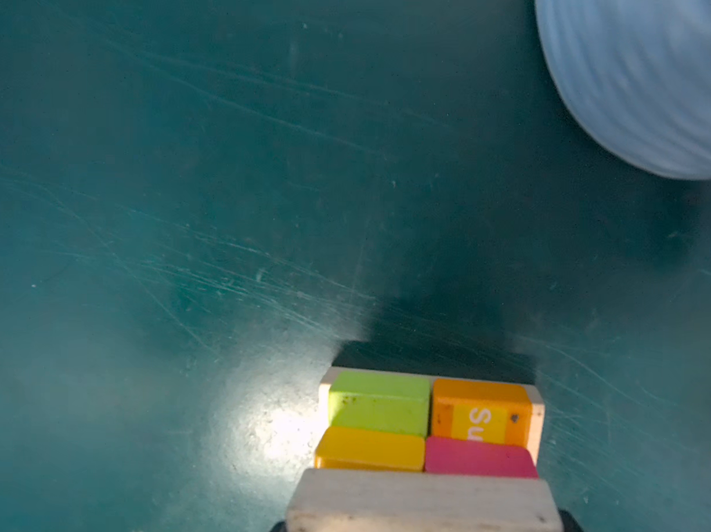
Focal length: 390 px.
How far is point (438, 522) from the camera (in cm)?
8.3
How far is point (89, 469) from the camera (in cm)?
16.4
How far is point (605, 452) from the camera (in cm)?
14.4
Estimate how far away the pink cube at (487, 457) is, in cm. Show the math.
Actual size ≈ 2.9 cm
Edges: (425, 454), (531, 460)
Size in pixels = √((531 − 425)² + (460 − 454)²) = 106 px
Distance = focal length × actual size / size in pixels = 390 × 2.9 / 106 = 10.7 cm
